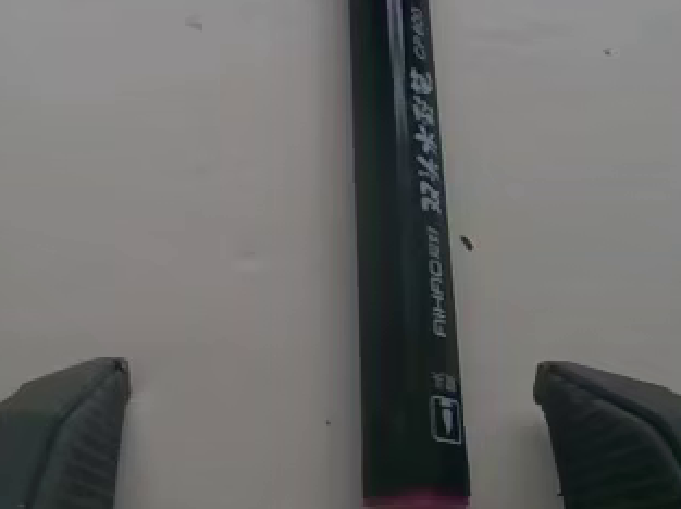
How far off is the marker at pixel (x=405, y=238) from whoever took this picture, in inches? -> 4.2 inches
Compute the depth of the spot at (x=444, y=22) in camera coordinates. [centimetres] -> 13.2 centimetres
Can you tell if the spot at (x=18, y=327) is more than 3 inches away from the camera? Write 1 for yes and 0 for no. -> 1
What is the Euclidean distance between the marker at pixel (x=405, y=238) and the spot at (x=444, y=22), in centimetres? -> 4.2 centimetres
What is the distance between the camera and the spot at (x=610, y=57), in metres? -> 0.132 metres
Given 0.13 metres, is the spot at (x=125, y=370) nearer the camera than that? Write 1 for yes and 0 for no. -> 1
